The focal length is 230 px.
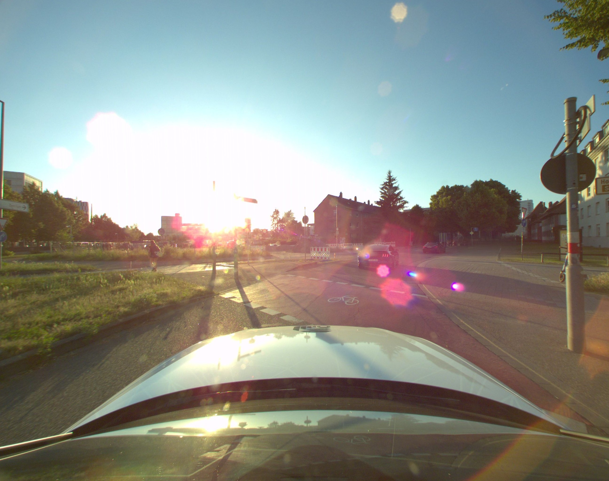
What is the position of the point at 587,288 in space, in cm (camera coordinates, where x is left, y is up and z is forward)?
(-805, -141, 657)

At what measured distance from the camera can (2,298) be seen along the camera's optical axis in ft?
18.1

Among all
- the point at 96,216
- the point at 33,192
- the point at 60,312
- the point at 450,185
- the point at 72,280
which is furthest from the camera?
the point at 96,216

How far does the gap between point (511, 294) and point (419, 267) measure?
680cm

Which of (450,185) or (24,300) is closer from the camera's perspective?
(24,300)

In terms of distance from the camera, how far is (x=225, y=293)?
688 cm

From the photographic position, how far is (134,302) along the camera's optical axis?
5.14 meters

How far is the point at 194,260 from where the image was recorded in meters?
19.6

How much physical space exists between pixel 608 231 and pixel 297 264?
1440 inches

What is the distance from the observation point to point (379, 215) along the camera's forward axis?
5926 cm

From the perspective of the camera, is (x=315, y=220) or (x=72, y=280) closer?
(x=72, y=280)

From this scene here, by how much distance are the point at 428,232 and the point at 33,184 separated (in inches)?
3731

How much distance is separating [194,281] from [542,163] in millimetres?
9987

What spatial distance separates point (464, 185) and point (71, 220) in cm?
9862

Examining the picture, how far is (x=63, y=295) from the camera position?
5.81 meters

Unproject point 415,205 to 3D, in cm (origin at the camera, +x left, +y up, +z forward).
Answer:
(-3528, 1096, 7517)

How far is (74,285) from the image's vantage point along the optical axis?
712 centimetres

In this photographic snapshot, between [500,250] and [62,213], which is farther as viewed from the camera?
[62,213]

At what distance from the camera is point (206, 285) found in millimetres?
8004

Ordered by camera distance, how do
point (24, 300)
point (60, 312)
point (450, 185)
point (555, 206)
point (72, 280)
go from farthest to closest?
point (450, 185) → point (555, 206) → point (72, 280) → point (24, 300) → point (60, 312)

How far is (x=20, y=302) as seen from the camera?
200 inches

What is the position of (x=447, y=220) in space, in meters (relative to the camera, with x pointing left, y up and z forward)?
(-36.43, 4.86, 59.66)

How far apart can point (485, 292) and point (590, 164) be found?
14.9ft
